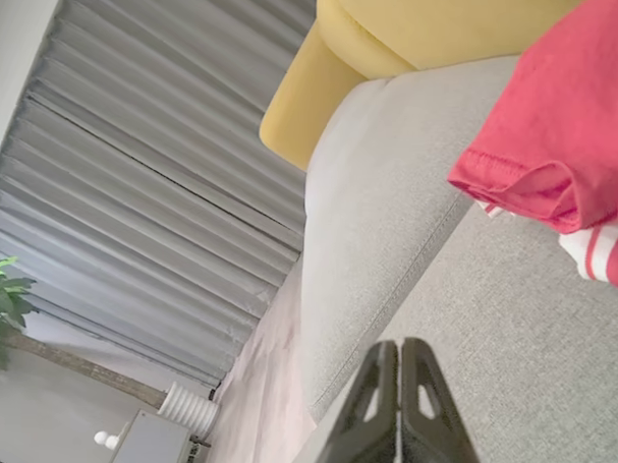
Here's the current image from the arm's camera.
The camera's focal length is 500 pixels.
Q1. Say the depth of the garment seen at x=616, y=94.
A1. 0.17 m

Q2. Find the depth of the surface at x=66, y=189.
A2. 3.76 m

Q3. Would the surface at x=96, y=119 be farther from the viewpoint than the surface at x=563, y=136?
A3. yes

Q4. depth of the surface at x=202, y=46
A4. 3.56 m

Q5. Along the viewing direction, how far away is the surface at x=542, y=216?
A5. 0.18 m

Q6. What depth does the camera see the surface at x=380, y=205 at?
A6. 0.71 m

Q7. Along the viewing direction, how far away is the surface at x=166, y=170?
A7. 3.73 m

